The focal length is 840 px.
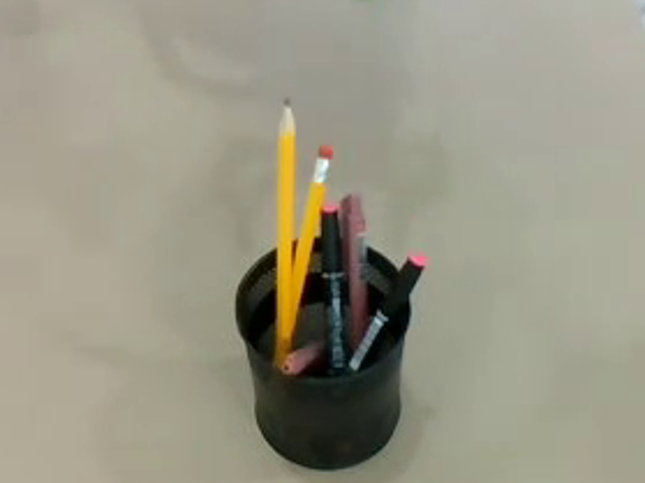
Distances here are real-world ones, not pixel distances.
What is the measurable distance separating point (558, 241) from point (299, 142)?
7.73 inches

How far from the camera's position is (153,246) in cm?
54.6

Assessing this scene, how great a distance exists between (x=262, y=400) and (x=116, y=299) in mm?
148

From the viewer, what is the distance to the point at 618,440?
448mm

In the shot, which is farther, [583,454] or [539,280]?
[539,280]

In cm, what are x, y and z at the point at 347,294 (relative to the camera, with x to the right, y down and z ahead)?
(1.3, 2.6, 41.8)

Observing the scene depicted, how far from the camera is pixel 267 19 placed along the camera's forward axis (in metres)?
0.700

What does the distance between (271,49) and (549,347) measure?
337 millimetres

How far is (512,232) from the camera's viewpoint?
1.796ft

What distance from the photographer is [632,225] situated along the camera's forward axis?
551mm

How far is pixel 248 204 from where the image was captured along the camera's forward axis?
1.860 ft

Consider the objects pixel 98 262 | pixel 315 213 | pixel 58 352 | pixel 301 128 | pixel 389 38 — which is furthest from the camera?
pixel 389 38

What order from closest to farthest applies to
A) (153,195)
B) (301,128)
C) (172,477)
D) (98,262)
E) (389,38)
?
(172,477), (98,262), (153,195), (301,128), (389,38)

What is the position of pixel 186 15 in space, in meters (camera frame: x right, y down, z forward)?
(-0.119, -0.198, 0.710)

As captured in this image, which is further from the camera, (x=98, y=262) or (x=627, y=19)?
(x=627, y=19)

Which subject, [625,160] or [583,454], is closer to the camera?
[583,454]

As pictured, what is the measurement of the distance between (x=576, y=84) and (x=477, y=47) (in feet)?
0.285

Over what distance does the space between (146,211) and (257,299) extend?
184 mm

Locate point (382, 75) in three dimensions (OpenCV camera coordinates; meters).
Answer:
(0.046, -0.131, 0.651)

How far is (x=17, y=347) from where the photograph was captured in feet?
1.634

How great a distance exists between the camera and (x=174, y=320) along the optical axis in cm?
50.8

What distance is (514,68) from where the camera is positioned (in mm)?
657

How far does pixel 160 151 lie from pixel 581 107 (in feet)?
1.049
